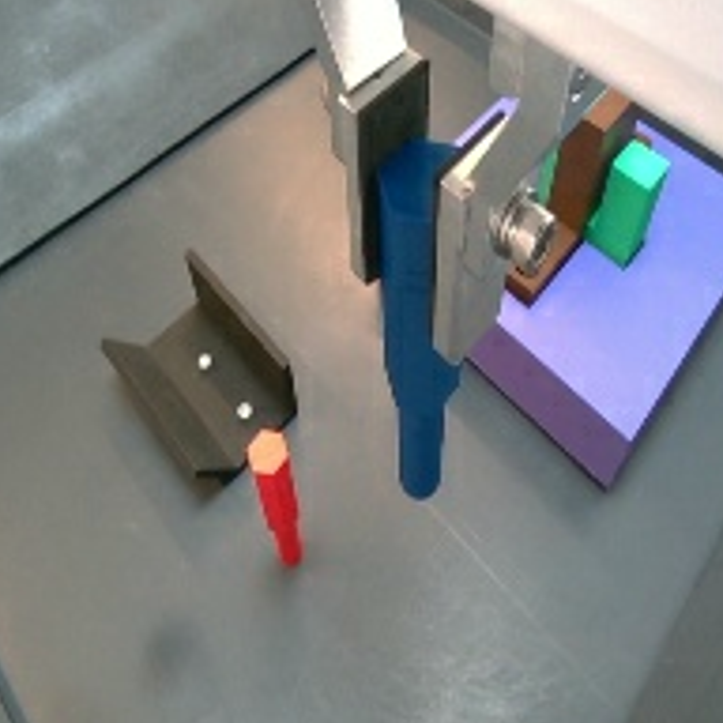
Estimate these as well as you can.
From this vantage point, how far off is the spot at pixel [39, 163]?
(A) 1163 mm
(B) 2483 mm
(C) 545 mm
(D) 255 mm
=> C
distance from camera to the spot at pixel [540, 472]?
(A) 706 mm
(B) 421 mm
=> B
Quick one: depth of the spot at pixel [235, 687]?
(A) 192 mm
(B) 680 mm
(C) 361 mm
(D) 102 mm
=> C
